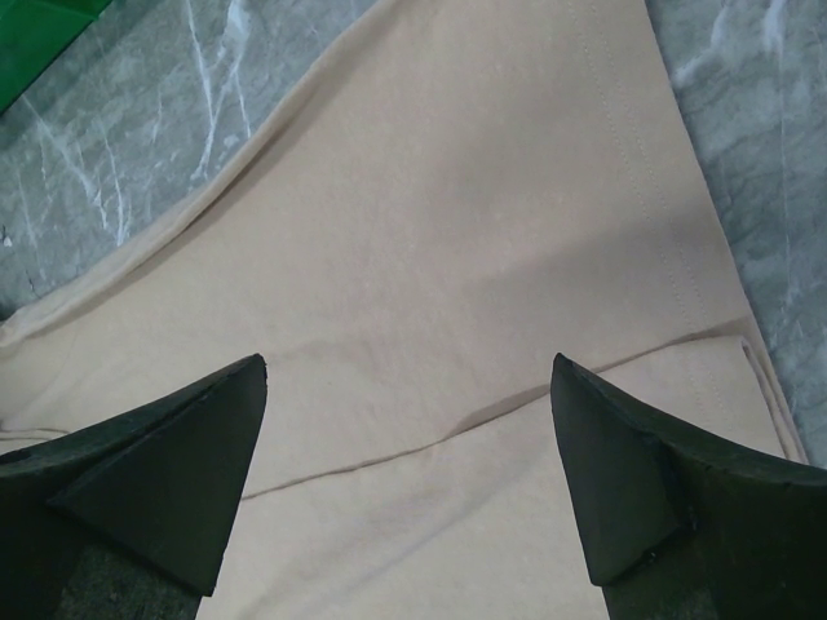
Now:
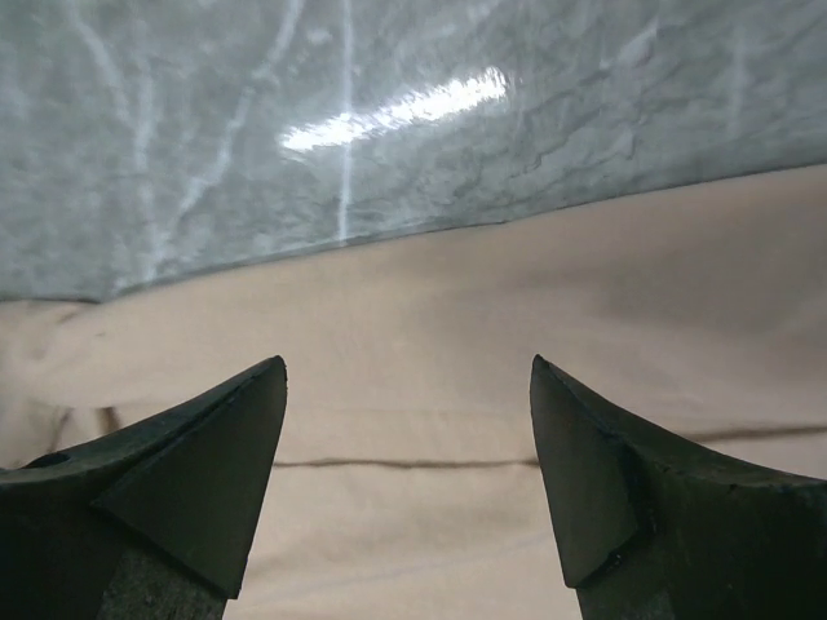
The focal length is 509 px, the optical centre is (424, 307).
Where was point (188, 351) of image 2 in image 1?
hidden
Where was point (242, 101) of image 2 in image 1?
[183, 192]
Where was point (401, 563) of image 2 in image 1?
[366, 569]
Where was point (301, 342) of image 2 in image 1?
hidden
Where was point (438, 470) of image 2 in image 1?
[375, 463]
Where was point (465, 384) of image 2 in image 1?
[378, 377]
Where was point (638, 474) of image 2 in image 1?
on the gripper
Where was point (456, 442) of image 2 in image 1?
[383, 433]
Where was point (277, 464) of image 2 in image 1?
[249, 494]
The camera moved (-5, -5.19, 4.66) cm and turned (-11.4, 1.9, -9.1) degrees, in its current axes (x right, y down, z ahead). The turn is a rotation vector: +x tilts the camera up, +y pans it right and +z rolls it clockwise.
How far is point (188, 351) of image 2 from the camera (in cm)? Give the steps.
In image 1: hidden, so can't triangulate
Depth by eye ≈ 26.1 cm
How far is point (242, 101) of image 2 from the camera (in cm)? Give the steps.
In image 1: (183, 192)
Lens distortion: small
Corrected for the turn = (183, 192) rotated by (11.4, -1.9, 9.1) degrees = (174, 33)
Shift in x = 174 - 242 = -68 px
Pixels from centre = 174 - 424 = -250 px
Depth = (focal length × move right - pixels from centre × move ahead) / shift = (509 × (-5) - (-250) × 4.66) / (-68) = (-2545 - (-1165)) / (-68) = -1380 / (-68) = 20.3 cm
